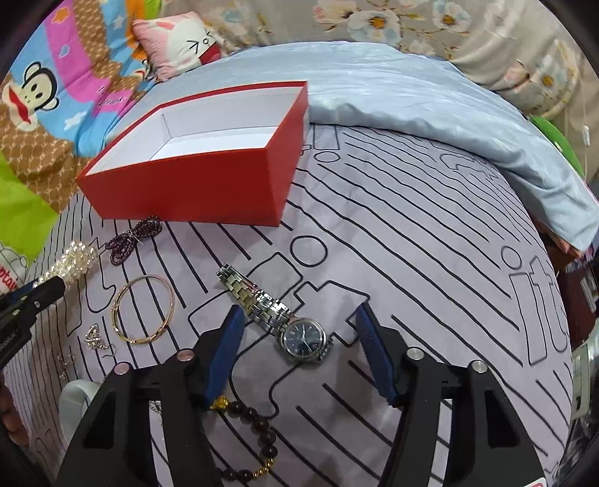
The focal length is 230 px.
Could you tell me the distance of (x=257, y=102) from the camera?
0.815 feet

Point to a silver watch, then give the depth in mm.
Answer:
(303,333), 119 mm

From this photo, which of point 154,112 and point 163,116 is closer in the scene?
point 154,112

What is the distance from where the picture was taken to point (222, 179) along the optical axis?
13.8 cm

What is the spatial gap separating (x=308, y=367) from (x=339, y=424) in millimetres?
37

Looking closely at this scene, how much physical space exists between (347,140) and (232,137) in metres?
0.146

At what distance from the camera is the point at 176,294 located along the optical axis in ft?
0.466

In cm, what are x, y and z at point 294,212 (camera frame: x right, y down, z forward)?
(-0.5, -3.1, 17.8)

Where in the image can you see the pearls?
[77,259]

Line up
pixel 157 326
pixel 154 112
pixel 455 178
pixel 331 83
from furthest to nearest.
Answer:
pixel 331 83, pixel 154 112, pixel 455 178, pixel 157 326

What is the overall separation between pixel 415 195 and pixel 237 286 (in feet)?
0.540

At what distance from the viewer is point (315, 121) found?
26.8 cm

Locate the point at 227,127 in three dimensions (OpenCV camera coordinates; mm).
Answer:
(-103, -175, 281)

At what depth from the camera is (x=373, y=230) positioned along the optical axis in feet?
0.537

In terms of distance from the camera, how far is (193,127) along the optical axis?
282 millimetres

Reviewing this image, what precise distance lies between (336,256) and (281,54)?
82.8cm

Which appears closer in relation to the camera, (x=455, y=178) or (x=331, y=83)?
(x=455, y=178)

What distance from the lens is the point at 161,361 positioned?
115 millimetres

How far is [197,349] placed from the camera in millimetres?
79
